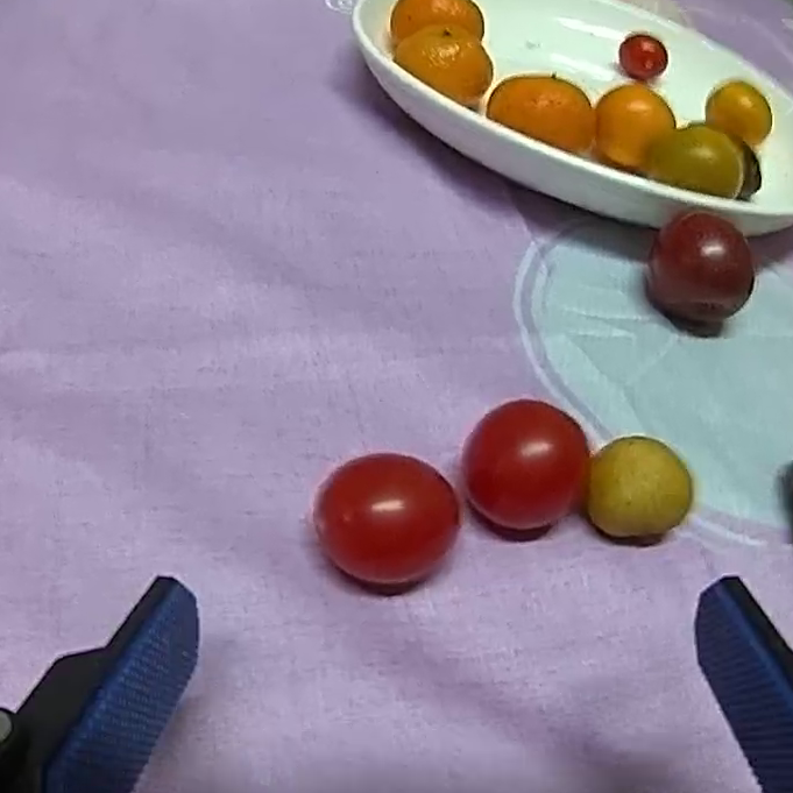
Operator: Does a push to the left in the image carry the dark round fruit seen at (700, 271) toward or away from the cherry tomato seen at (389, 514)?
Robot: Toward
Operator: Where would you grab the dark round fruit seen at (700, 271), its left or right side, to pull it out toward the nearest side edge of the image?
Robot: Right
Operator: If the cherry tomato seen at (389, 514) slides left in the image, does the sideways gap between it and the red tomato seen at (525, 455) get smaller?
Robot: No
